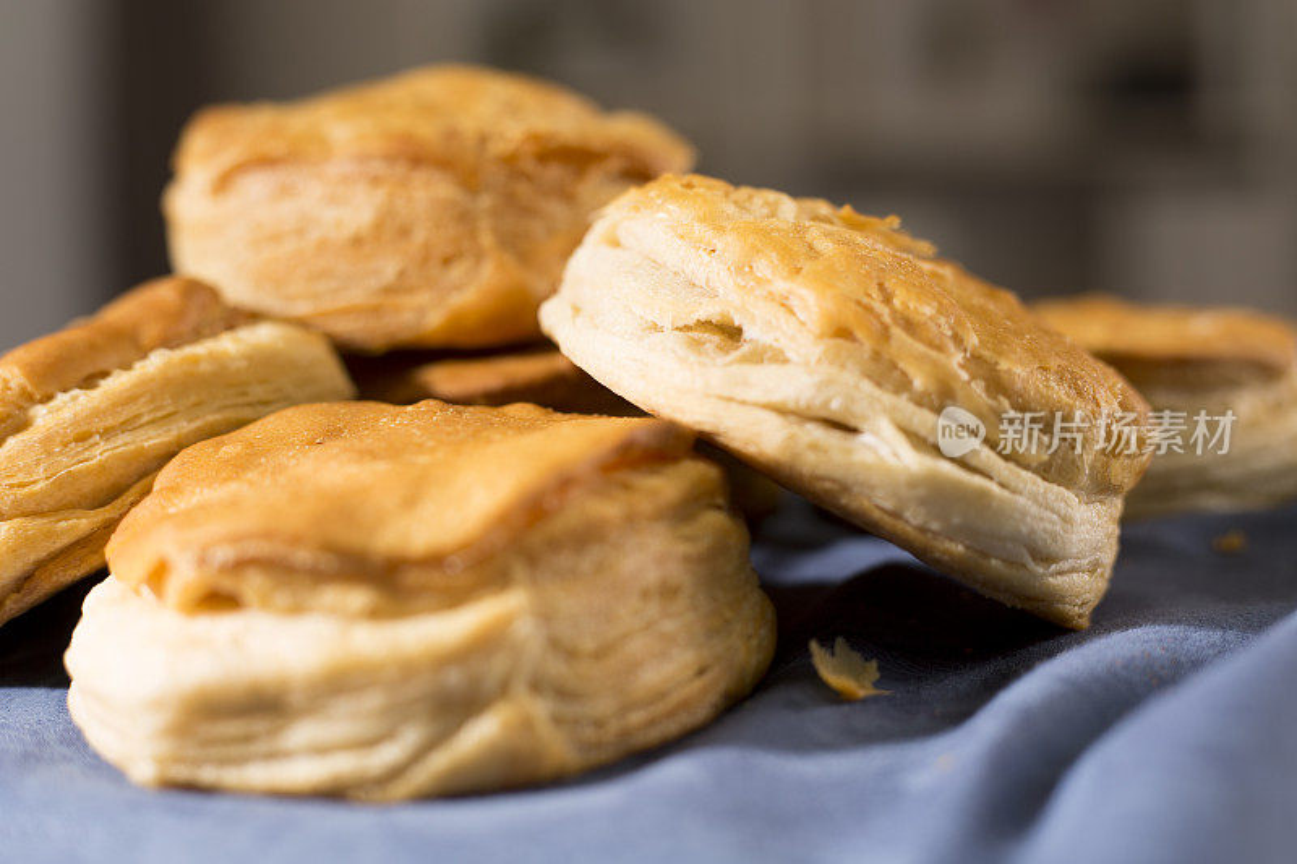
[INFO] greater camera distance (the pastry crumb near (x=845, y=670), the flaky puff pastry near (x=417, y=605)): pastry crumb
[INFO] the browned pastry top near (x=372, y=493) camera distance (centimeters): 18
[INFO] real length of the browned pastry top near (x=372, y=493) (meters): 0.06
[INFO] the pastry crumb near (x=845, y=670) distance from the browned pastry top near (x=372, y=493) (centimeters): 6
